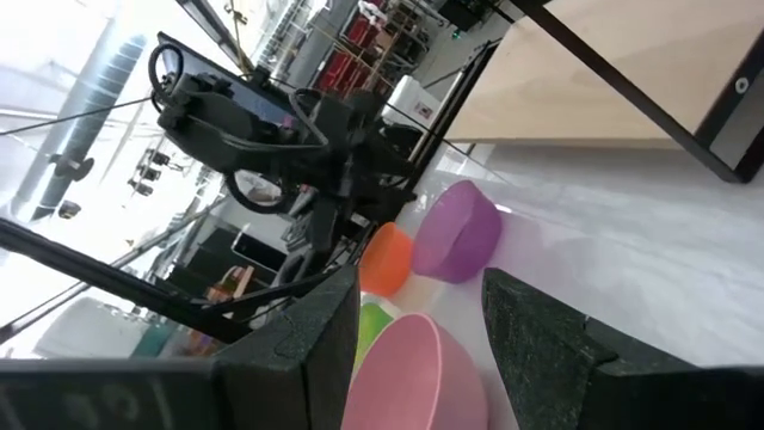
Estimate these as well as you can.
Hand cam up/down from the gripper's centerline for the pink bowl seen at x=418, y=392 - down
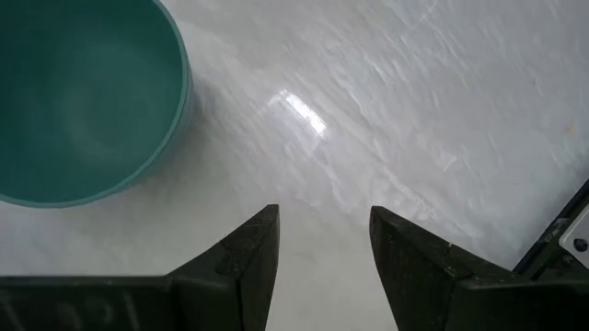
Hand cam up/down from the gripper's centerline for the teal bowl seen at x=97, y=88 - up
